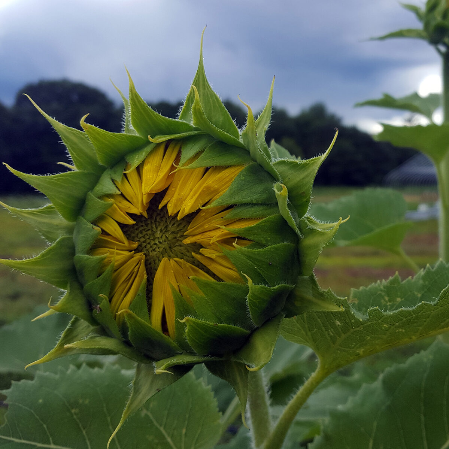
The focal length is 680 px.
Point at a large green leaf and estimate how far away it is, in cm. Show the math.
Pixel: (367, 218)
Edges: (309, 212), (410, 224)
Size in the image = √((410 - 309)² + (224 - 212)²) = 102 px
True size ≈ 7.5 cm
Depth = focal length · true size / size in the image = 680 · 7.5 / 102 = 50.0 cm
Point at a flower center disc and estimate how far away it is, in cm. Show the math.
Pixel: (160, 237)
Edges: (139, 215), (203, 268)
Size in the image = √((203 - 139)² + (268 - 215)²) = 83 px
True size ≈ 3.2 cm
Depth = focal length · true size / size in the image = 680 · 3.2 / 83 = 26.2 cm
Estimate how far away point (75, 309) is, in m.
0.263
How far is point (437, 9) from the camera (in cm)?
44.7
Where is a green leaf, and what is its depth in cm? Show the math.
Pixel: (208, 103)
Edges: (202, 31), (237, 139)
Size in the image = √((237 - 202)² + (139 - 31)²) = 114 px
True size ≈ 4.6 cm
Depth = focal length · true size / size in the image = 680 · 4.6 / 114 = 27.4 cm
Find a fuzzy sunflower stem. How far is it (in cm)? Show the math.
Pixel: (258, 407)
Edges: (255, 370), (260, 446)
Size in the image = √((260 - 255)² + (446 - 370)²) = 76 px
True size ≈ 3.3 cm
Depth = focal length · true size / size in the image = 680 · 3.3 / 76 = 29.5 cm
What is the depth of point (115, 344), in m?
0.256
